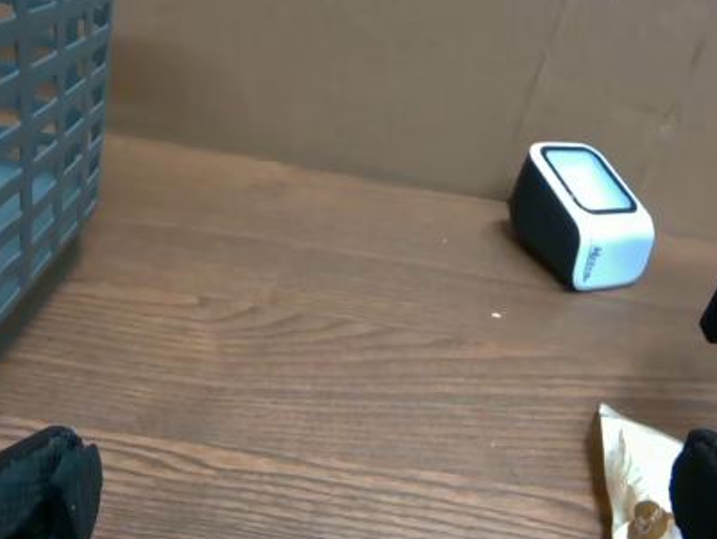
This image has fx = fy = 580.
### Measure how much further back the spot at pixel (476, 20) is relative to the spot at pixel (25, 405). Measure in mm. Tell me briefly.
Estimated 247 millimetres.

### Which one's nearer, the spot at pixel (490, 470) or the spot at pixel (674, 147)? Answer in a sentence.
Pretty sure it's the spot at pixel (490, 470).

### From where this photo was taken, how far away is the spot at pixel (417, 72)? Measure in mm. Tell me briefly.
Approximately 571 millimetres.

